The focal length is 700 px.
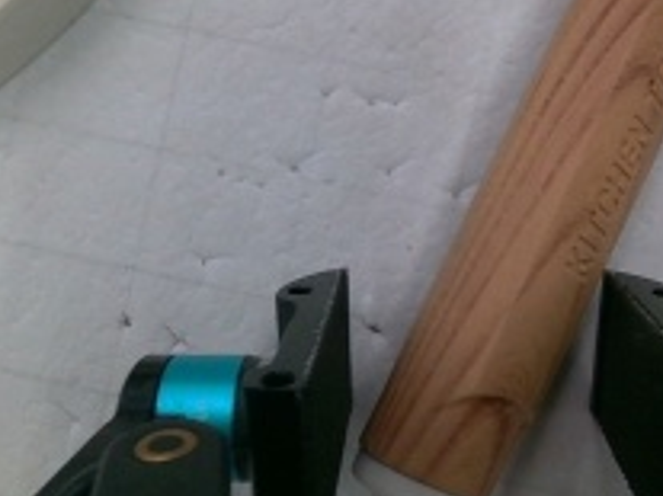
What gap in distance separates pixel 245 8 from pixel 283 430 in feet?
0.24

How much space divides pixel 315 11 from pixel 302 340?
0.06 metres

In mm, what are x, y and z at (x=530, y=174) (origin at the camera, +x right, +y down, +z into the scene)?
(25, -9, 87)

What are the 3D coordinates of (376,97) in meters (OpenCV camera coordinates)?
(0.007, -0.023, 0.110)

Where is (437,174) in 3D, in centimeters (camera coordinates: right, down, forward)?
(1.7, -1.1, 10.7)

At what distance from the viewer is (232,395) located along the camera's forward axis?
0.07m

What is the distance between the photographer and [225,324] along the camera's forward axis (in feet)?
0.36

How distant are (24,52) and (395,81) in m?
0.06

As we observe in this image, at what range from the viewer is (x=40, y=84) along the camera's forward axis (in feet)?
0.38

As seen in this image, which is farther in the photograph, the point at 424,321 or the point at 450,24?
the point at 450,24

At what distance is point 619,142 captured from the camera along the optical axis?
0.09m

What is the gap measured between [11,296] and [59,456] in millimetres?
26

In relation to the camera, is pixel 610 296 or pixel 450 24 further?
pixel 450 24

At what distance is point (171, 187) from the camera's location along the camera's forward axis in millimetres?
112

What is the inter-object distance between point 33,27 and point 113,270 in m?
0.04

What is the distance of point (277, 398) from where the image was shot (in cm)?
6.6

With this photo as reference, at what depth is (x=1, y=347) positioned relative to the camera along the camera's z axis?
0.11 meters

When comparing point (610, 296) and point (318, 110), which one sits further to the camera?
point (318, 110)

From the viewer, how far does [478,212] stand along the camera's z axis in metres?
0.09

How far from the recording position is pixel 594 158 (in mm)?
86
